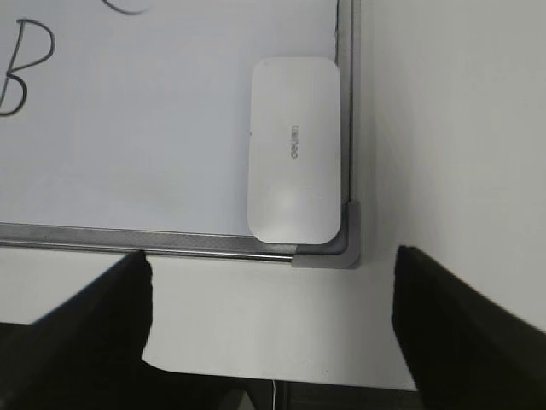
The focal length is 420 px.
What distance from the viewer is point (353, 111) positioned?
30.1cm

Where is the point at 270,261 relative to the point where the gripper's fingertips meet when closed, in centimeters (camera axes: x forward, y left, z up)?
(16.8, 0.2, -2.4)

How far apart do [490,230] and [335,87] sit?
14.4 cm

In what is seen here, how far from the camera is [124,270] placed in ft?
0.336

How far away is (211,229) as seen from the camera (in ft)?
0.975

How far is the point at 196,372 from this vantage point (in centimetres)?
29.2

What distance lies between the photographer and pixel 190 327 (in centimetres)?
29.4

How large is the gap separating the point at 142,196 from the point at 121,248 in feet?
0.130

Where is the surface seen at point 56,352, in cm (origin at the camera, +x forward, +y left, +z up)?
(7.1, 3.7, -2.7)

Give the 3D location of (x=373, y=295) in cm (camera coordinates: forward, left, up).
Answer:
(28.7, -6.7, -7.2)

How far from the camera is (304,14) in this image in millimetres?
321

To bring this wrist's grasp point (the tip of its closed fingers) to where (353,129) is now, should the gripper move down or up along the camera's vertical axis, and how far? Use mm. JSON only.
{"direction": "up", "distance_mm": 68}

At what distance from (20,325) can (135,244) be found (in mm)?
104

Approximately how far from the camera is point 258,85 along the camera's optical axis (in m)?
0.300

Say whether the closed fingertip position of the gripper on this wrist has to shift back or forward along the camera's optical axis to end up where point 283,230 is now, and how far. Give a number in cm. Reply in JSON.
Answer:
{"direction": "forward", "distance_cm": 15.1}

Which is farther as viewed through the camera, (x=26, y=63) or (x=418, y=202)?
(x=26, y=63)

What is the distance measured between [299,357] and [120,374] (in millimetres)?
206

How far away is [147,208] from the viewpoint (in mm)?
304

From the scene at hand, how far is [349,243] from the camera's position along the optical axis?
0.918 ft

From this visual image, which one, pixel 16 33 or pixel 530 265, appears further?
pixel 16 33

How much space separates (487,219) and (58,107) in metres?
0.324

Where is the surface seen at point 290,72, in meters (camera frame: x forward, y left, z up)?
(0.301, -0.011, 0.084)

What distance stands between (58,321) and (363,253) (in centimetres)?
23.5

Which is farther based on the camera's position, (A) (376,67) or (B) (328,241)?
(A) (376,67)

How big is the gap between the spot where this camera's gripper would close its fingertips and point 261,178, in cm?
16.9
